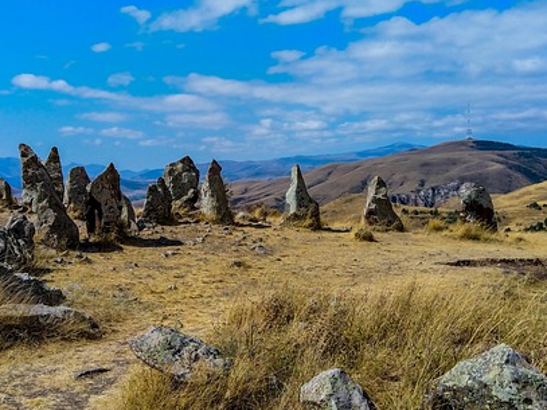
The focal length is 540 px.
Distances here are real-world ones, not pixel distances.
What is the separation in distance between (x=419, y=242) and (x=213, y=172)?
24.8 feet

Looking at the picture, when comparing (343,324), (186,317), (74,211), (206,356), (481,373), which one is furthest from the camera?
(74,211)

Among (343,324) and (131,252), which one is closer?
(343,324)

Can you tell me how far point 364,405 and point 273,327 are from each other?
1.99 m

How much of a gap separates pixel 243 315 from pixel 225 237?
10334 mm

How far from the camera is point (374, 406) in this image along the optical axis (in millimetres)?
3864

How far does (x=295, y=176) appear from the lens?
817 inches

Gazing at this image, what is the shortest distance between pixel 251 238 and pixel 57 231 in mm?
5737

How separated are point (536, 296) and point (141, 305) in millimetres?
5438

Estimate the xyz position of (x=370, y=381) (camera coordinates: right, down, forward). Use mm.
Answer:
(773, 1432, 4599)

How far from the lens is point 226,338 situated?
5.35m

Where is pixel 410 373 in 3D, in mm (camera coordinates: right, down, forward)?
(1057, 1311, 4445)

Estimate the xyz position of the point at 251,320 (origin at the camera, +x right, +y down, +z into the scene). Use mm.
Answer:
(-236, 1201, 5706)

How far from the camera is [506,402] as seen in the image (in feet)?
11.8

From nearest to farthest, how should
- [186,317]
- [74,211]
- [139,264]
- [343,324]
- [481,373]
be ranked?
1. [481,373]
2. [343,324]
3. [186,317]
4. [139,264]
5. [74,211]

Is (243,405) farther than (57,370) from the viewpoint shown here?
No

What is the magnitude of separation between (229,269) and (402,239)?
310 inches

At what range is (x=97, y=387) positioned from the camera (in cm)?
526

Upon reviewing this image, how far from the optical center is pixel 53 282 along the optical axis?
964cm

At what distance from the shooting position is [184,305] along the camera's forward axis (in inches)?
338

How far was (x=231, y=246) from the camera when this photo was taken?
48.2ft

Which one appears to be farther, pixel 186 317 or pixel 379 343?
pixel 186 317

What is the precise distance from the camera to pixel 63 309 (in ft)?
22.8
